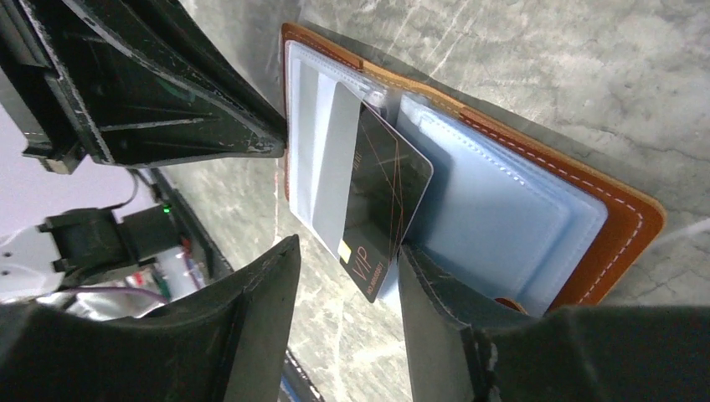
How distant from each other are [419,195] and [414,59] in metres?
0.046

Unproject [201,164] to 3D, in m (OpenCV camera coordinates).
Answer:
(-0.159, -0.034, 0.358)

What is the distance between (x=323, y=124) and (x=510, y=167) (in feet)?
0.270

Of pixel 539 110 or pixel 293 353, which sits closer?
pixel 539 110

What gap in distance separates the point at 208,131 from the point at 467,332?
0.527 feet

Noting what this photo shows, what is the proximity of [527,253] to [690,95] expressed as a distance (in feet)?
0.166

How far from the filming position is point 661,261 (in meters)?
0.087

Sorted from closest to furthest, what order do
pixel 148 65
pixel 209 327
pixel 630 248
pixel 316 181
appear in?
1. pixel 209 327
2. pixel 630 248
3. pixel 148 65
4. pixel 316 181

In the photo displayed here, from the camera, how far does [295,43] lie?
0.153m

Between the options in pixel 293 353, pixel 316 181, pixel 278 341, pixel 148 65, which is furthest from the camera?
pixel 293 353

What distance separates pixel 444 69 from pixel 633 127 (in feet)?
0.180

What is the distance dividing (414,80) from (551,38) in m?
0.045

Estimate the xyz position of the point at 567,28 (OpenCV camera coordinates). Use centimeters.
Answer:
(4.9, -4.1, 8.6)

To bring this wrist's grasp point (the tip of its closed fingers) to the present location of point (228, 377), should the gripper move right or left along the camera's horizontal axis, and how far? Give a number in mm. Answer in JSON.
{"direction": "left", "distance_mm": 20}

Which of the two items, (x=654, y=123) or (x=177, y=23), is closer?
(x=654, y=123)

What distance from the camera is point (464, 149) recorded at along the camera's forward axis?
10.8cm

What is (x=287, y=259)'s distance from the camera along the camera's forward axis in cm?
12.3

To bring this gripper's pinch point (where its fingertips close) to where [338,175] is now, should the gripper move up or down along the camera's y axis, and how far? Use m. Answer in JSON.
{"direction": "up", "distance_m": 0.029}

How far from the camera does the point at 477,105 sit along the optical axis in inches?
4.36

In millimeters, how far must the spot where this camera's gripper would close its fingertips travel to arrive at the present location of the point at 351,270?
28

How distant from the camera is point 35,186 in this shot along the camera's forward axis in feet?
1.998

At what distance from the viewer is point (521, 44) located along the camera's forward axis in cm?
9.5

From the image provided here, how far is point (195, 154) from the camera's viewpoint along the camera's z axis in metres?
0.181

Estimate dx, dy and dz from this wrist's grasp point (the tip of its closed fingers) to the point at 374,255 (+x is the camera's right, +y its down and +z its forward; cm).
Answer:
(1.1, 0.5, 0.4)

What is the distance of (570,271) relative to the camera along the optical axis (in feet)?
0.310

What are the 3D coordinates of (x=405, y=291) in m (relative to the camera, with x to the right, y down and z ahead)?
(0.015, 0.030, 0.120)

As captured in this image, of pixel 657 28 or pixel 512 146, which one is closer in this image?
pixel 657 28
